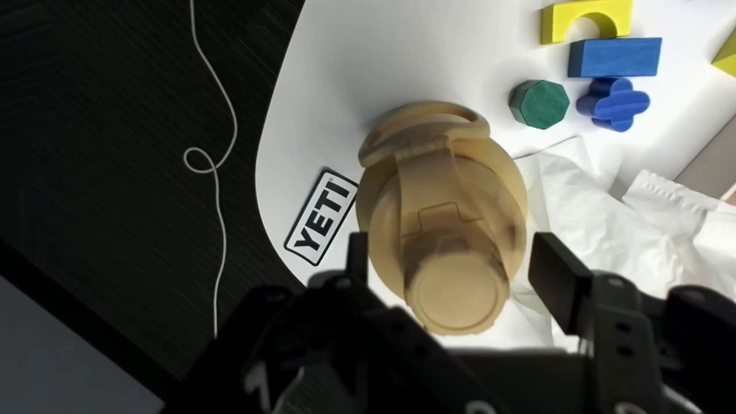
### What's the camera depth reading for the YETI sticker near (322, 218)? Use centimeters.
44.2 centimeters.

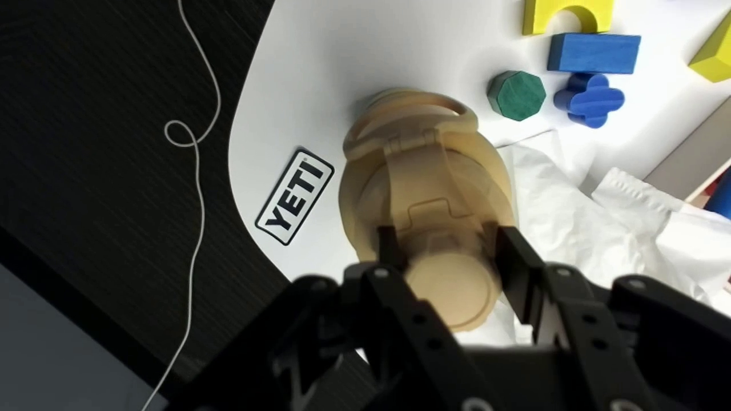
### What's the camera depth reading for the round pale cream lid near (451, 290)? Use centimeters.
15.7 centimeters.

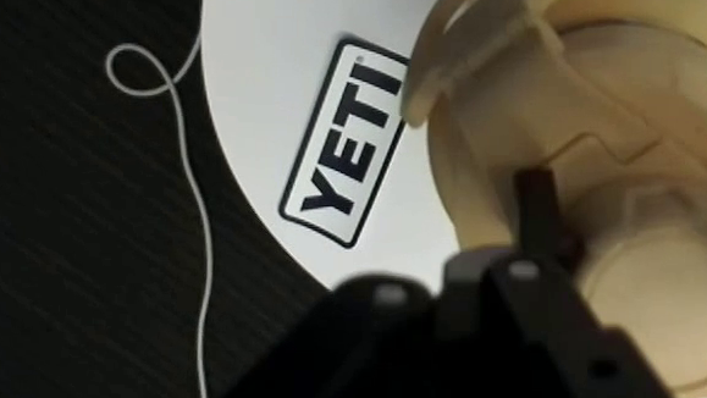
### What's the camera depth reading for the spot at pixel (363, 186)? Use centimeters.
45.3 centimeters.

